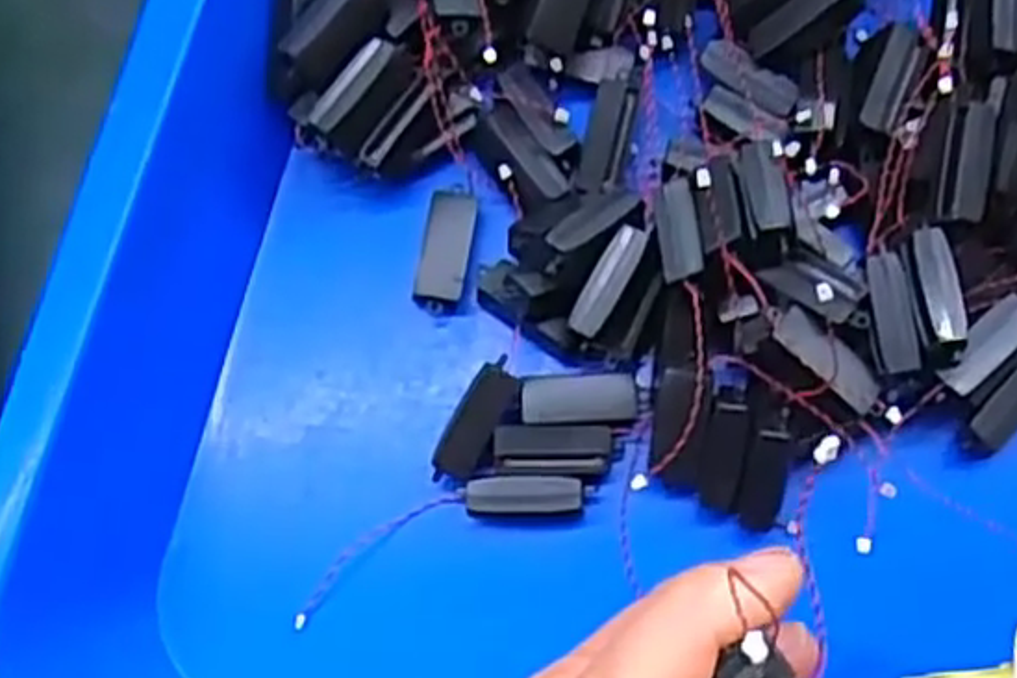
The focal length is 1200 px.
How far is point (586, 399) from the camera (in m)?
0.284
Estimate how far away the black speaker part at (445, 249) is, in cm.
29.9
